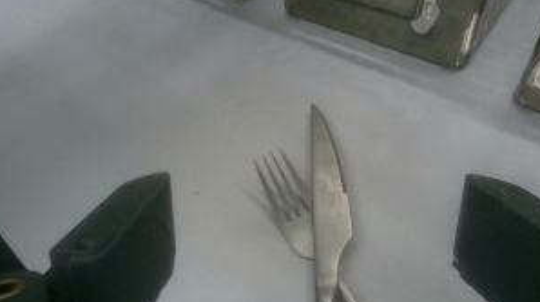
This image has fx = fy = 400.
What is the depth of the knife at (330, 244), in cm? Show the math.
Actual span: about 1.5 cm
Edge pixels: (315, 245), (344, 244)
Apparent span = sqrt((344 - 315)^2 + (245 - 244)^2) = 29 px
Distance = focal length * actual span / apparent span = 400 * 1.5 / 29 = 20.7 cm
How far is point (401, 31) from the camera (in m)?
0.265
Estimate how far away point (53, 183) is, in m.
0.267
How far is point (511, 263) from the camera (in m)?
0.080
